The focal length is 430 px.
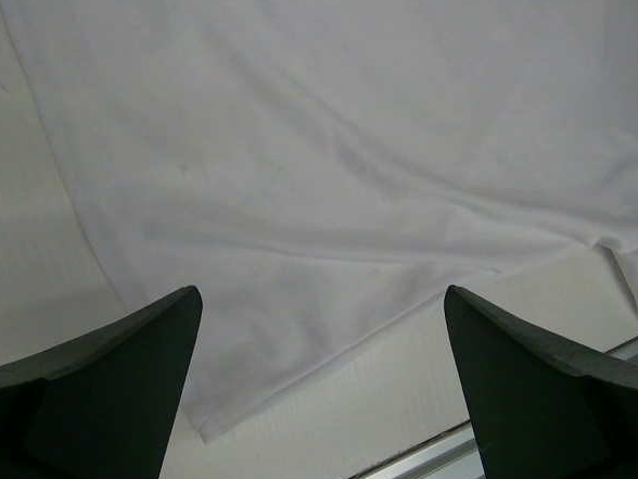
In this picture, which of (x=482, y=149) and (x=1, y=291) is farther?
(x=482, y=149)

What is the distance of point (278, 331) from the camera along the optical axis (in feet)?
0.822

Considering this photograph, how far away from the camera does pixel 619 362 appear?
0.080 m

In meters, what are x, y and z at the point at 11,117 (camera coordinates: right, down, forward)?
(-0.149, -0.059, 0.207)

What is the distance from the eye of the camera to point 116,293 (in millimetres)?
221

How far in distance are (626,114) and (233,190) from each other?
1.110 feet

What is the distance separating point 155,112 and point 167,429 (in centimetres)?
16.9

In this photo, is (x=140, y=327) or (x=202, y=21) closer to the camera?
(x=140, y=327)

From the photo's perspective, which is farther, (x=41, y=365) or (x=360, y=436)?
(x=360, y=436)

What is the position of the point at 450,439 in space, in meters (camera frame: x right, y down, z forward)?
(0.092, 0.140, 0.292)

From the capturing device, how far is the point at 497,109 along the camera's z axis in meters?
0.307

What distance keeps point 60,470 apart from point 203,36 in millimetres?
226

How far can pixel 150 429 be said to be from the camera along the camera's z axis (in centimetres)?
10.8

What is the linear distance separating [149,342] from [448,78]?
26.6 centimetres

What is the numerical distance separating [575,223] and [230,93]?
27.8cm

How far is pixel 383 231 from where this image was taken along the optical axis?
27.4cm

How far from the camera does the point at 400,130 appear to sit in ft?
0.916

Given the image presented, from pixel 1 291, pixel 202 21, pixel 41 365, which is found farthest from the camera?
pixel 202 21

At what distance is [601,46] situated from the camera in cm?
34.5

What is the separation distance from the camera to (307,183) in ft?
0.843

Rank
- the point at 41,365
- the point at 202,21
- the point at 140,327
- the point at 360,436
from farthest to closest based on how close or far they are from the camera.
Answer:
the point at 360,436
the point at 202,21
the point at 140,327
the point at 41,365

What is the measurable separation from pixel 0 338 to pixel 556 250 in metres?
0.360

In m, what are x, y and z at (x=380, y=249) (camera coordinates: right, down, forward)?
(0.039, 0.006, 0.274)
